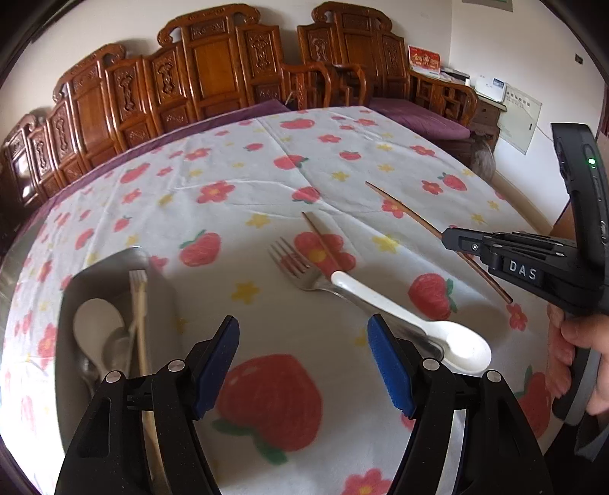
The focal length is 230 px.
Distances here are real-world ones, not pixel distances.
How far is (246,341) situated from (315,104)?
825 millimetres

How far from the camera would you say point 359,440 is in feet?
0.398

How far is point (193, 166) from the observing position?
14.11 inches

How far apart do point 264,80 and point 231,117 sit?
0.937 feet

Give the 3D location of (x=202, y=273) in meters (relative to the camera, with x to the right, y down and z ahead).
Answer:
(-0.100, 0.014, 0.214)

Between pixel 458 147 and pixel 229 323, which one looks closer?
pixel 229 323

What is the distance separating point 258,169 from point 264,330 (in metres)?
0.248

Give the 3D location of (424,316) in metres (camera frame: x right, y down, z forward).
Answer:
(0.104, 0.049, 0.178)

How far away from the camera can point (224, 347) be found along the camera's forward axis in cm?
9.3

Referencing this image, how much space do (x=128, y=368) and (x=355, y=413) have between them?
188 millimetres

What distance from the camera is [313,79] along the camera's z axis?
65.0cm

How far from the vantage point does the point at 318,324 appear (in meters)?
0.181

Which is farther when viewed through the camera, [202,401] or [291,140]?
[291,140]

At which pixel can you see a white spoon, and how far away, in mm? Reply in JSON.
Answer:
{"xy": [411, 320], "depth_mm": 168}

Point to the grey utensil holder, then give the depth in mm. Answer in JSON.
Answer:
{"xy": [113, 266], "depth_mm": 168}

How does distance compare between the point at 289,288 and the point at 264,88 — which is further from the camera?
the point at 264,88

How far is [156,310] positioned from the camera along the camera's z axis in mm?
144

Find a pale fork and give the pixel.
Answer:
[139, 304]

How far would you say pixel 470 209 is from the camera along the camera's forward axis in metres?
0.268

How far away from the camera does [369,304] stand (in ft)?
0.603
